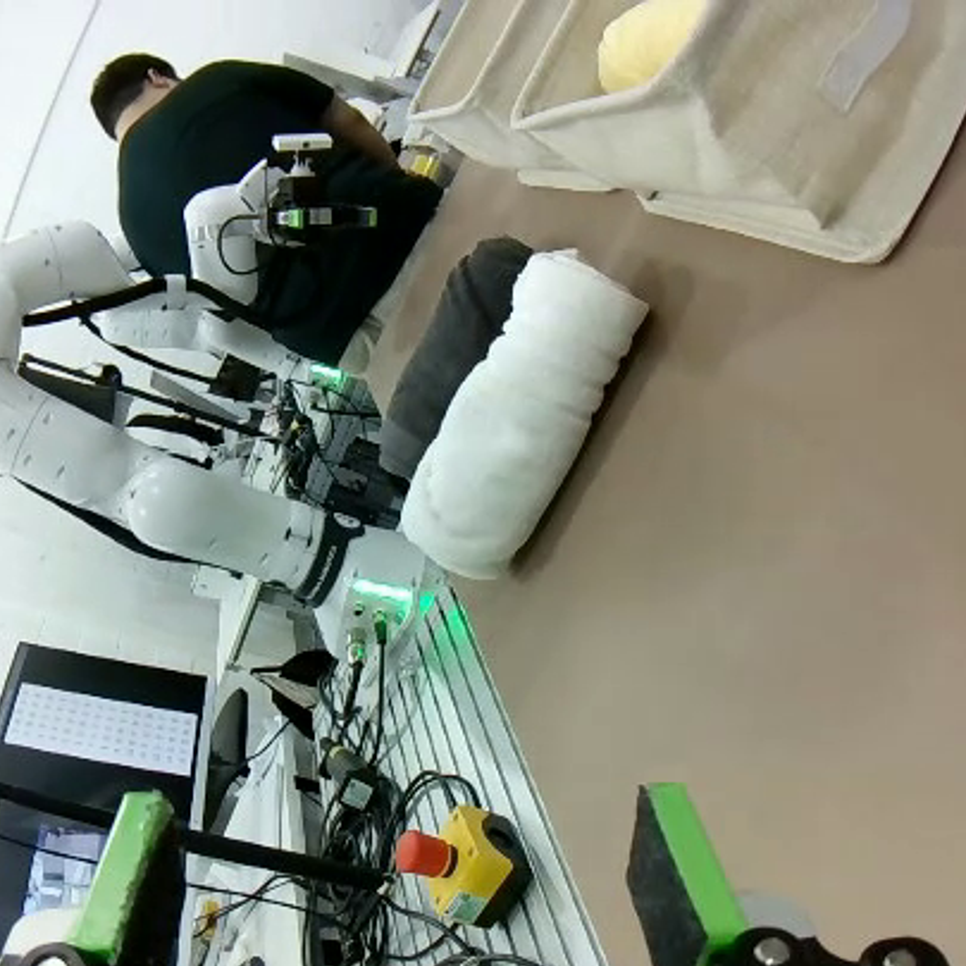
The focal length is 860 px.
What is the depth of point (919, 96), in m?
0.30
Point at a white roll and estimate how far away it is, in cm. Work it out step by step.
Pixel: (497, 463)
Edge pixels: (441, 563), (598, 273)
Size in the image = sqrt((598 - 441)^2 + (563 - 273)^2) = 330 px
True size: about 20.7 cm
Distance from the camera = focal length * true size / size in the image = 860 * 20.7 / 330 = 53.9 cm
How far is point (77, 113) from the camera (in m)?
3.72
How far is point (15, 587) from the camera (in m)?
4.04
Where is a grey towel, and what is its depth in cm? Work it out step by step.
Pixel: (480, 287)
Edge pixels: (394, 474), (506, 237)
Size in the image = sqrt((506 - 394)^2 + (474 - 237)^2) = 262 px
True size: about 21.9 cm
Distance from the camera = focal length * true size / size in the image = 860 * 21.9 / 262 = 71.9 cm
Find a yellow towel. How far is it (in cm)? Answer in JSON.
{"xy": [645, 36], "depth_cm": 42.9}
